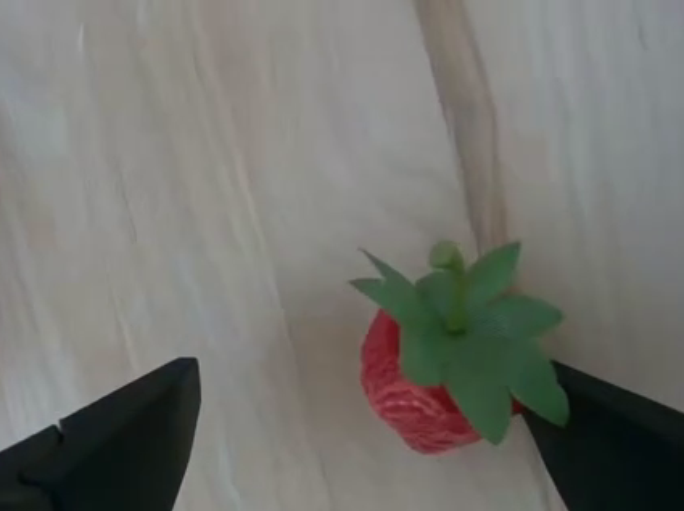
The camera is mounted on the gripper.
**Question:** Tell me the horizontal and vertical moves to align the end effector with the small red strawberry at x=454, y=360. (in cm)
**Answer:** You'd go 1.0 centimeters right and 1.8 centimeters up.

